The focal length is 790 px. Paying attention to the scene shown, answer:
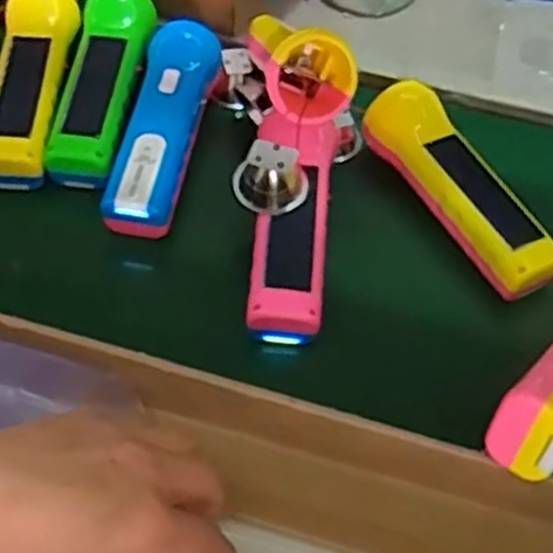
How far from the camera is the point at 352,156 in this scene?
1.864 ft

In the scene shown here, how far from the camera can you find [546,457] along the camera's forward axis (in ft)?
1.13

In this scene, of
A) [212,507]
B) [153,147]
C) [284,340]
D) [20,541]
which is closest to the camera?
[20,541]

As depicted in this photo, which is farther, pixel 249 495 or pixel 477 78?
pixel 477 78

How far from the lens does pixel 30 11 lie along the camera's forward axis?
22.53 inches

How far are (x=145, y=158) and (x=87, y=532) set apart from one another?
0.28m

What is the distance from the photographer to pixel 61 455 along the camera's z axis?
11.77 inches

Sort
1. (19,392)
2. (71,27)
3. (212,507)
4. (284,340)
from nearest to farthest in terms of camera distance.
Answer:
(212,507) → (19,392) → (284,340) → (71,27)

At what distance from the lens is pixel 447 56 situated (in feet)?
2.07

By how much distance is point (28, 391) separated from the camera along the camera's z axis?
1.270 feet

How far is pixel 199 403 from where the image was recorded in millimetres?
408

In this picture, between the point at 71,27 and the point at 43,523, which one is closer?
the point at 43,523

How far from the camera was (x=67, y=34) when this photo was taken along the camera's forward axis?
0.57 m

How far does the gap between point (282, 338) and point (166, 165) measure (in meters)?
0.14

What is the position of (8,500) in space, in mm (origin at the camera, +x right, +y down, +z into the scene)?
(-97, 81, 277)

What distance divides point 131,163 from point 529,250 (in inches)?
9.75

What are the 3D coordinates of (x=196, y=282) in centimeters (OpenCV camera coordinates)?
(-5.1, 0.4, 50.8)

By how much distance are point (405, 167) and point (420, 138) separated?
20 mm

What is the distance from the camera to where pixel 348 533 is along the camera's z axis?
0.38m

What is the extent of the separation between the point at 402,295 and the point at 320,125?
11.8 centimetres

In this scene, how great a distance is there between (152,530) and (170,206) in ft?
0.81

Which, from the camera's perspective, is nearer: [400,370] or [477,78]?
[400,370]

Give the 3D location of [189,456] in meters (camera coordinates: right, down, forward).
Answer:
(-0.038, 0.079, 0.343)
